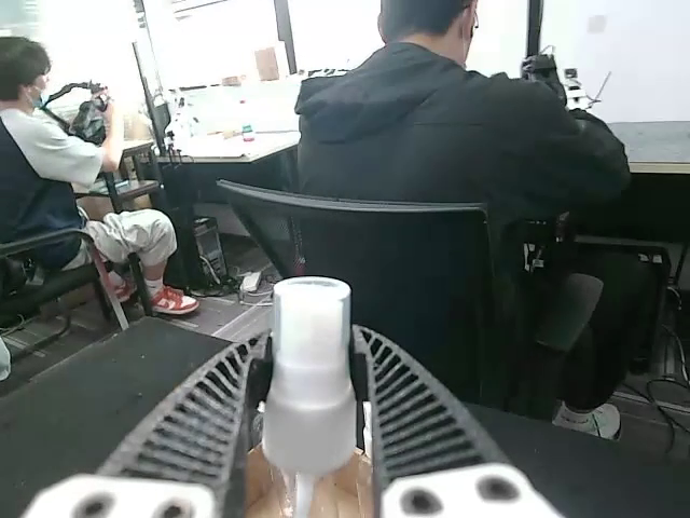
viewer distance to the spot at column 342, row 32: 2098 mm.
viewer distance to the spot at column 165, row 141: 2180 mm.
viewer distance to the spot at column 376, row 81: 665 mm.
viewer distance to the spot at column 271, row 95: 2302 mm.
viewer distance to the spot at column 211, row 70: 2522 mm.
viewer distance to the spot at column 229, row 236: 2594 mm.
